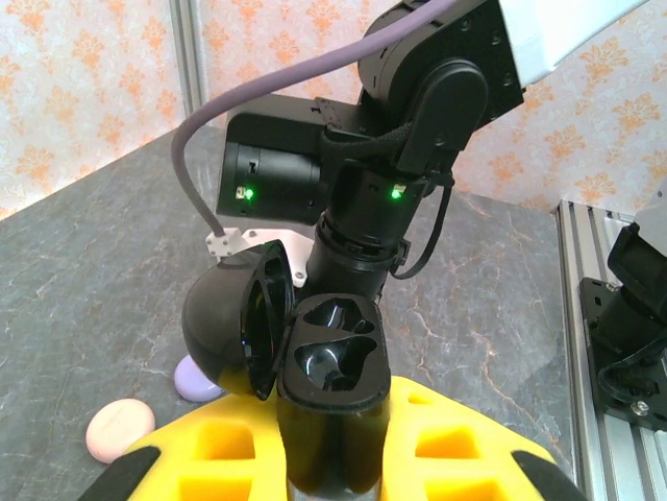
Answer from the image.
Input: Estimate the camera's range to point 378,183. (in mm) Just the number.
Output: 232
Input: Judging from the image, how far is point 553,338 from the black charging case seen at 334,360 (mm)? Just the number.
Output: 451
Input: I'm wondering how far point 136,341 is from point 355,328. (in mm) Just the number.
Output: 374
